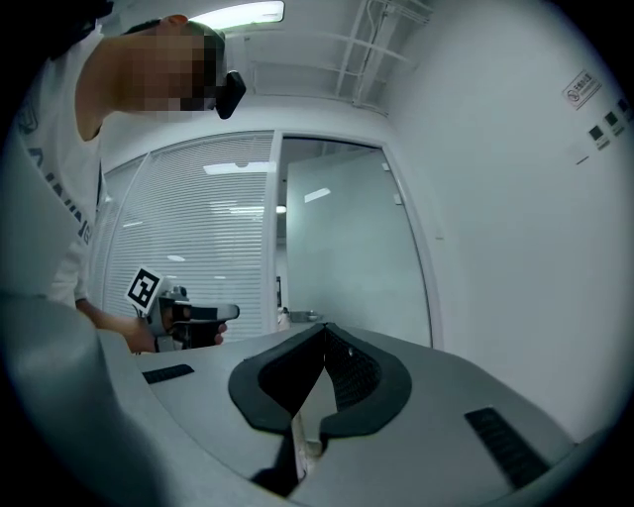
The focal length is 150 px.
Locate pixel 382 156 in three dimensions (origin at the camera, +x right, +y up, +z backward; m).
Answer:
(0.539, 0.807, -1.094)

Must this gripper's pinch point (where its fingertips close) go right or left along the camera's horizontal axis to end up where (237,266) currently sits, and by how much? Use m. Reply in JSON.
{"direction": "left", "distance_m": 0.379}

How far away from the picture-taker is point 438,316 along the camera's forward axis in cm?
69.7

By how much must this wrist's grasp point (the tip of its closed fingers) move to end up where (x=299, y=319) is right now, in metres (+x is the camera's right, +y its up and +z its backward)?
(-0.097, -0.302, -0.626)

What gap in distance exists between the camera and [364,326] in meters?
0.75

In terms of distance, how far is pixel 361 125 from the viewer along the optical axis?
111.3 cm

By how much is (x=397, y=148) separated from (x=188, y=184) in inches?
64.59

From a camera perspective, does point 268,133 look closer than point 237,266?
No

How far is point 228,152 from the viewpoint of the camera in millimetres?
812

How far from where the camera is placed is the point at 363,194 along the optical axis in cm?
99.5

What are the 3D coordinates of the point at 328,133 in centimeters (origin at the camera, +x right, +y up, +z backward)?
(6.8, 93.2, -99.4)

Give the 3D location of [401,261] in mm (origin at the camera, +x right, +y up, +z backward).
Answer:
(501, -65, -843)

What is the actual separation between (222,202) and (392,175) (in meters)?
1.18

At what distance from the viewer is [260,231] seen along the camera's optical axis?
2.315 ft

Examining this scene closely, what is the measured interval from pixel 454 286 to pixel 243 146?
169.8cm

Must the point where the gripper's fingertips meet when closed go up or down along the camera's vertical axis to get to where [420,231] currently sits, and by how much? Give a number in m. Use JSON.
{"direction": "up", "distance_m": 0.180}

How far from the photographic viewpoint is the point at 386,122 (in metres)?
1.23

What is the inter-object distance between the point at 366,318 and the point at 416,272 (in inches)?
16.29

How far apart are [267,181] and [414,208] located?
0.95 m

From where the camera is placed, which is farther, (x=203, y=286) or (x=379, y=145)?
(x=379, y=145)

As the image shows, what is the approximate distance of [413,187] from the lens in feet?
3.11

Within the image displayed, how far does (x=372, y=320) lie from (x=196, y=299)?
0.91 metres

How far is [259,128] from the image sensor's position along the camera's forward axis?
904mm

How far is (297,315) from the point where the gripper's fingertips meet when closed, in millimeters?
700

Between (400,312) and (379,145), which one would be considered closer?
(400,312)
